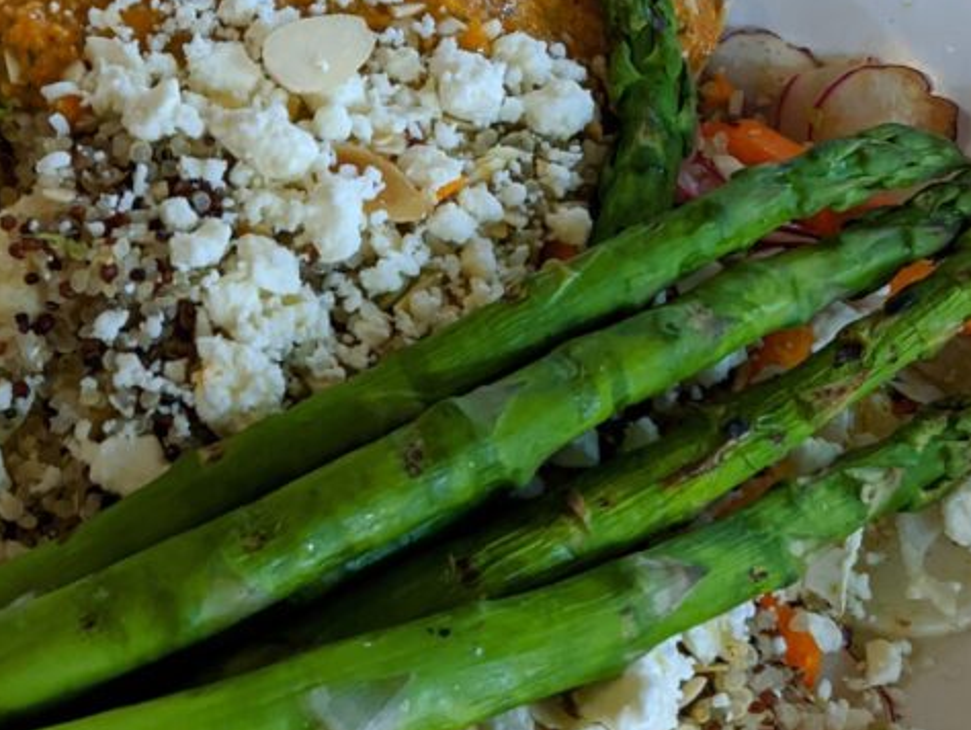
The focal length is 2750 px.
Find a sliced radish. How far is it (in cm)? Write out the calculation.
Position in the image: (881, 103)
Opposite edges: (816, 105), (951, 101)
Apparent size = √((951 − 816)² + (105 − 101)²) = 135 px
Physical size ≈ 2.0 cm
Distance = focal length × physical size ÷ apparent size = 2750 × 2.0 ÷ 135 = 40.7 cm
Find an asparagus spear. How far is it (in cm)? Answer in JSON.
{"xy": [296, 528], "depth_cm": 33.3}
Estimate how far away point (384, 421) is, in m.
0.349
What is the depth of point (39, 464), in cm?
36.2
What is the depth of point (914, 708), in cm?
38.5
